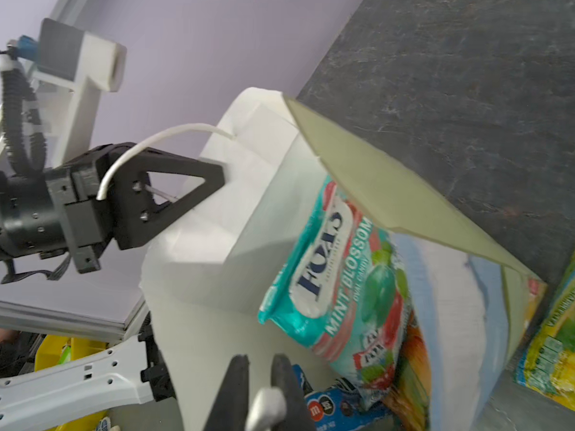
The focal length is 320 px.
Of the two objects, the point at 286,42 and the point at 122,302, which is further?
the point at 122,302

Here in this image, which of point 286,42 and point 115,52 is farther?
point 286,42

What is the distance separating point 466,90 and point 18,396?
634 millimetres

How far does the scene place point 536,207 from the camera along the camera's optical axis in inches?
13.36

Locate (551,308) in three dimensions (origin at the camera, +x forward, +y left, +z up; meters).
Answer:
(0.292, -0.212, -0.070)

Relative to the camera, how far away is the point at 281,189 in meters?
0.262

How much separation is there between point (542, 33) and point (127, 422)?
0.861 metres

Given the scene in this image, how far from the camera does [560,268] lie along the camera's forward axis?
12.40 inches

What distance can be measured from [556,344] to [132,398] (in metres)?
0.424

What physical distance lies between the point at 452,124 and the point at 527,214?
0.436ft

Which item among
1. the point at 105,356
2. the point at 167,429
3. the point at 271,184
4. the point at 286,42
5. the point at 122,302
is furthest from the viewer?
the point at 122,302

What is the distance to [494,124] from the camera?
1.271 ft

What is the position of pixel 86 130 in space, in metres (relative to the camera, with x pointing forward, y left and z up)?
(0.213, 0.142, 0.057)

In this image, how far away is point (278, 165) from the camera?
0.830 ft

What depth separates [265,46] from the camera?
1.946ft

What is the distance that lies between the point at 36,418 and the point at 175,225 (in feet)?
0.980

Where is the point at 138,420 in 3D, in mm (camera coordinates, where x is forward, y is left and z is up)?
(610, 280, -355)

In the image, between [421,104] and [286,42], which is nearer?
[421,104]

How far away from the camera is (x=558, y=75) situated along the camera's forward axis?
1.188ft

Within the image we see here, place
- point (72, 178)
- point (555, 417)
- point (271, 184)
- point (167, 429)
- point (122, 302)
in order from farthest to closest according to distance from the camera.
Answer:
point (122, 302), point (167, 429), point (555, 417), point (271, 184), point (72, 178)

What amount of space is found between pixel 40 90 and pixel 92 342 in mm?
717

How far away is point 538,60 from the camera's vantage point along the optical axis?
37.9 cm

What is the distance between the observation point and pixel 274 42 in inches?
23.46
